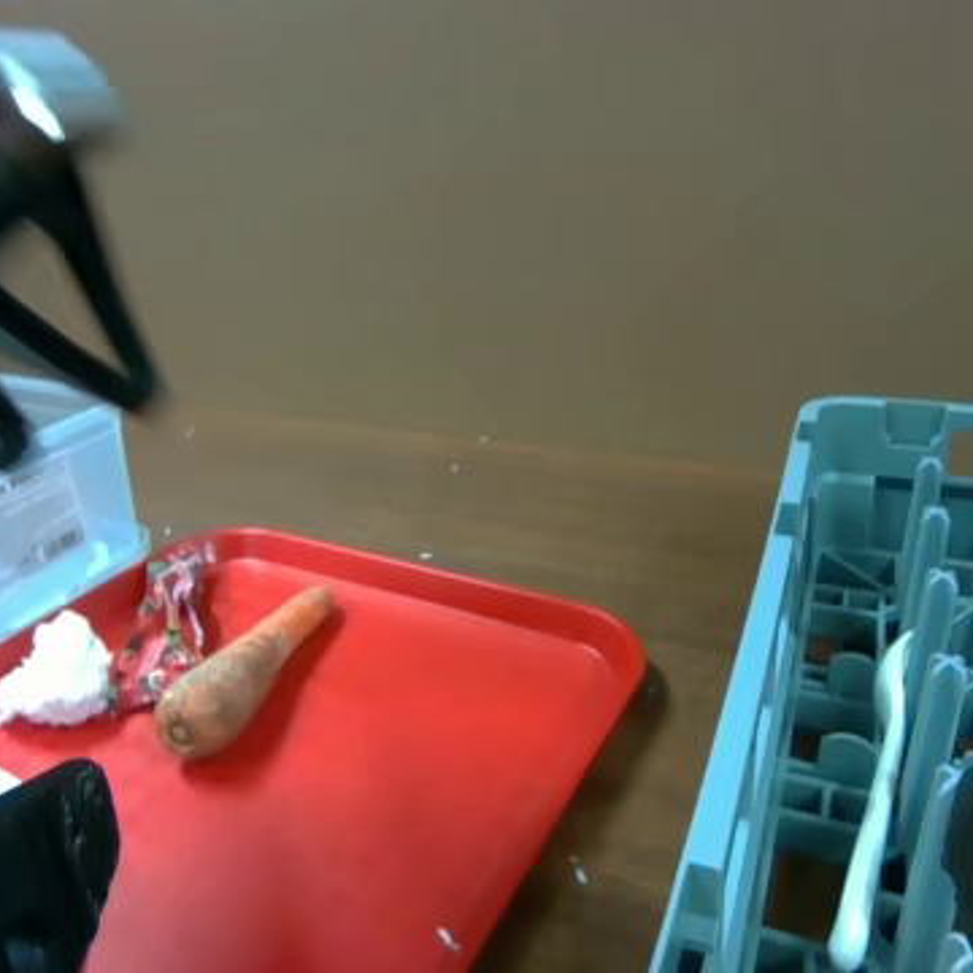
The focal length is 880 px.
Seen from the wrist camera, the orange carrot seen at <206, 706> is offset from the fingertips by 13.6 cm left.
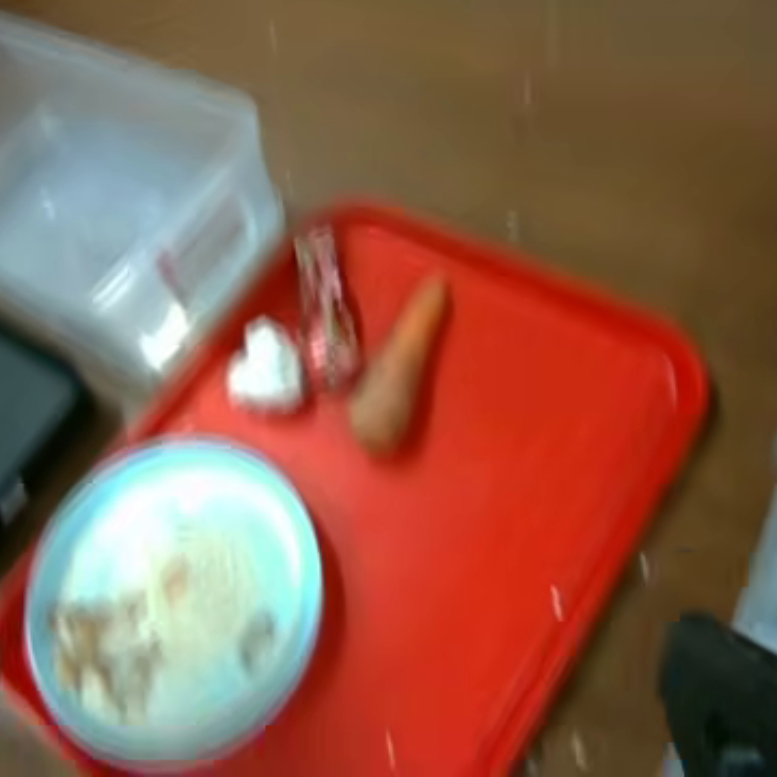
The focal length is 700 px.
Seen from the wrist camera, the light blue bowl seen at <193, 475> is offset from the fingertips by 9.0 cm left.
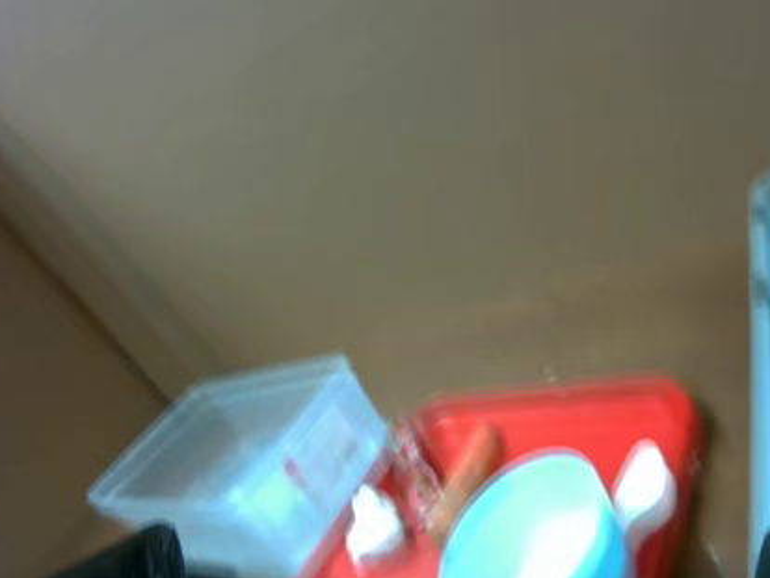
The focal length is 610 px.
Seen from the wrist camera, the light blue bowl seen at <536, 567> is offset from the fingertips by 4.1 cm right.
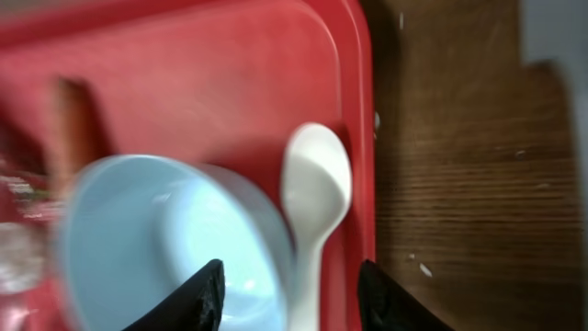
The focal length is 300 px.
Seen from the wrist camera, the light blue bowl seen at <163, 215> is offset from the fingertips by 6.4 cm left.
